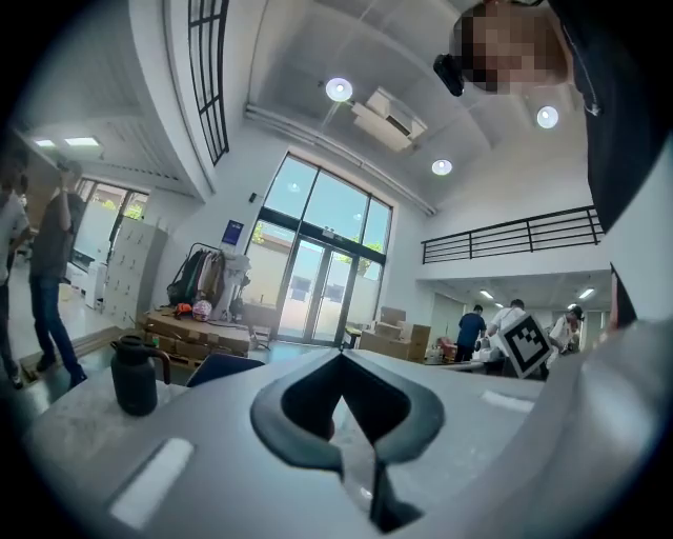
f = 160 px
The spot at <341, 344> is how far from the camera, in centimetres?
364.3cm
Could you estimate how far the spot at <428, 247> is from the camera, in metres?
4.529m
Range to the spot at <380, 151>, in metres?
3.979m
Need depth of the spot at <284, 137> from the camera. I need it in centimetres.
306.8cm
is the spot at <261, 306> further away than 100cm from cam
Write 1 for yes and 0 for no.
1
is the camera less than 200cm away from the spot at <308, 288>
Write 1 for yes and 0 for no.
0
